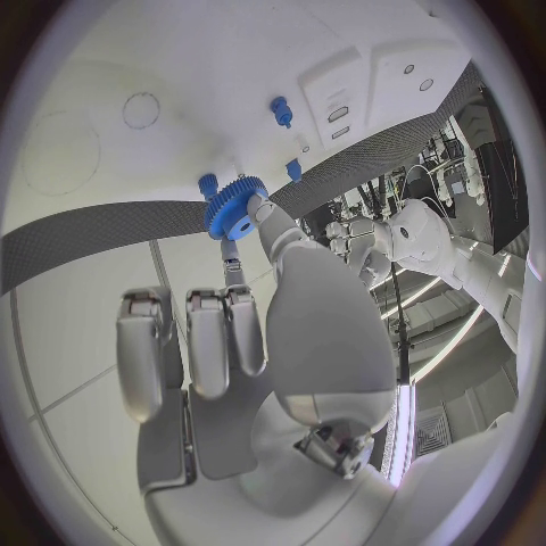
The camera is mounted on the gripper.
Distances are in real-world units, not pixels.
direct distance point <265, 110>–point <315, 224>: 176 cm
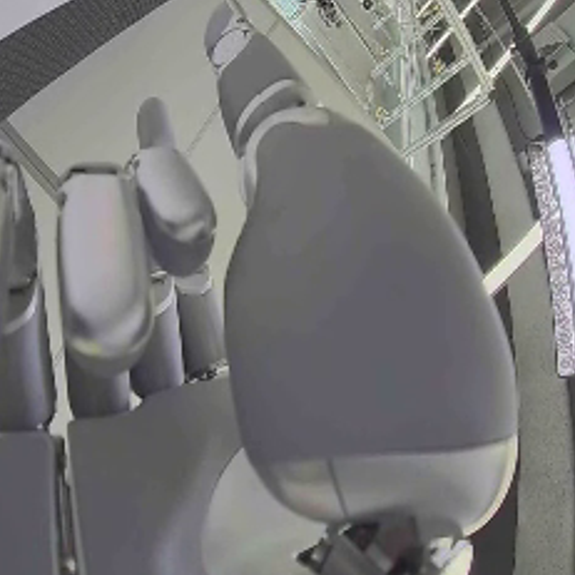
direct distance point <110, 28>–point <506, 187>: 310 cm
